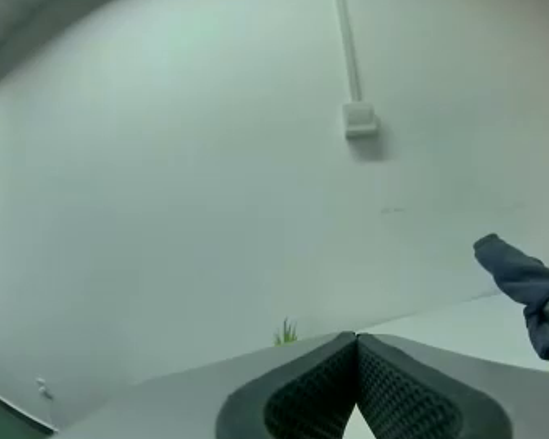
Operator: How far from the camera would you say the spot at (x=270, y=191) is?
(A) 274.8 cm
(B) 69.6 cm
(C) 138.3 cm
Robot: (B) 69.6 cm
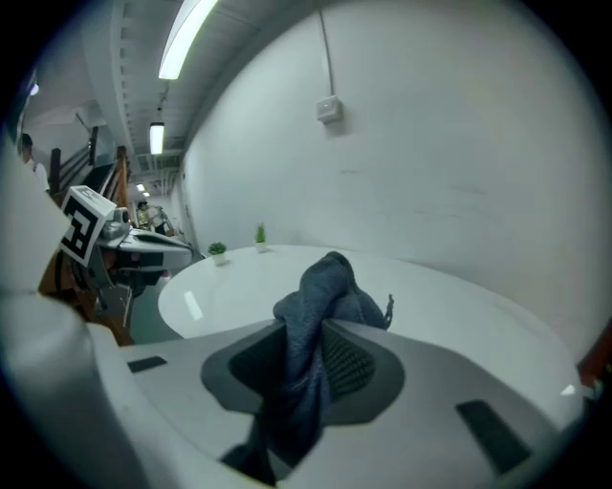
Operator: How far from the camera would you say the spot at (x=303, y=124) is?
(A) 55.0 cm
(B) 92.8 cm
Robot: (A) 55.0 cm
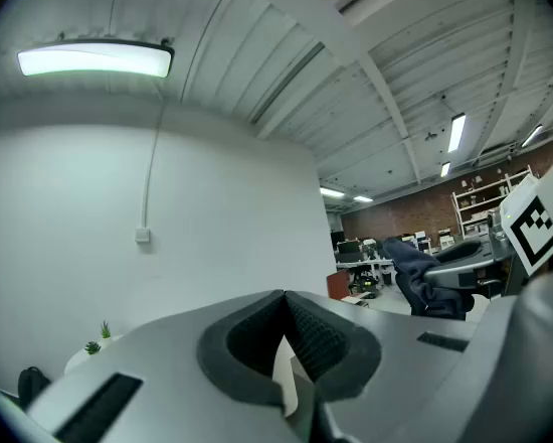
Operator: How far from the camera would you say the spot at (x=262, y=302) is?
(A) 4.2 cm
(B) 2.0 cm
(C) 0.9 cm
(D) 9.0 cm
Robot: (D) 9.0 cm
